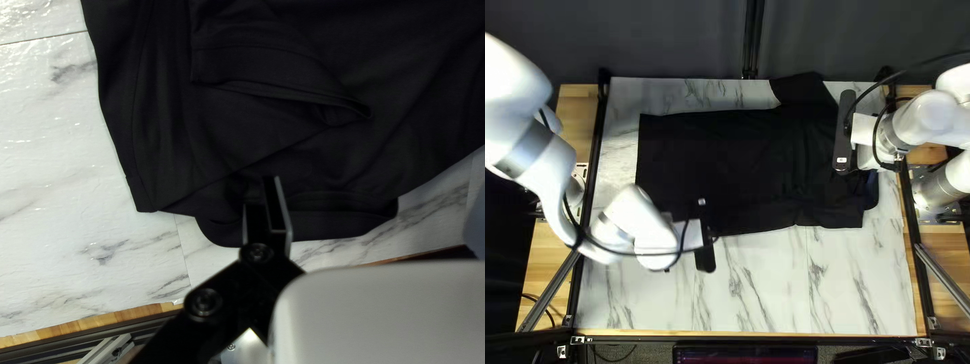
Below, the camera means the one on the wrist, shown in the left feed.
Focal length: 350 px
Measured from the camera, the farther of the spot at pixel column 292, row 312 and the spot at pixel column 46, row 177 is the spot at pixel column 46, row 177.
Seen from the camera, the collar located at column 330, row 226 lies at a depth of 13.2 inches.
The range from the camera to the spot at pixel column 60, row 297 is 14.0 inches.
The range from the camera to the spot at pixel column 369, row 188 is 13.6 inches.
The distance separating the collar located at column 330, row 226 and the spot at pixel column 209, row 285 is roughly 9.9 inches.
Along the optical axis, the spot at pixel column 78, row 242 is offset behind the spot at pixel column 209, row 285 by 9.3 inches.
